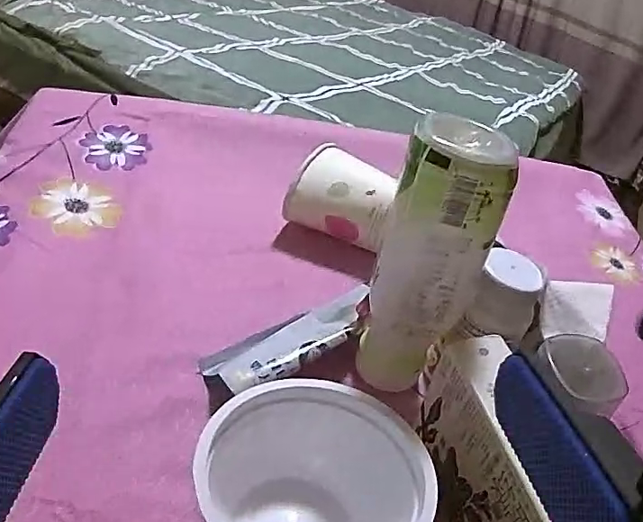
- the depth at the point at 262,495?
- 23 centimetres
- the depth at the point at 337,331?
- 31 centimetres
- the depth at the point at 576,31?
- 266 centimetres
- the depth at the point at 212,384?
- 29 centimetres
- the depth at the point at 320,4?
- 218 centimetres
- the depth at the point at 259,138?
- 51 centimetres
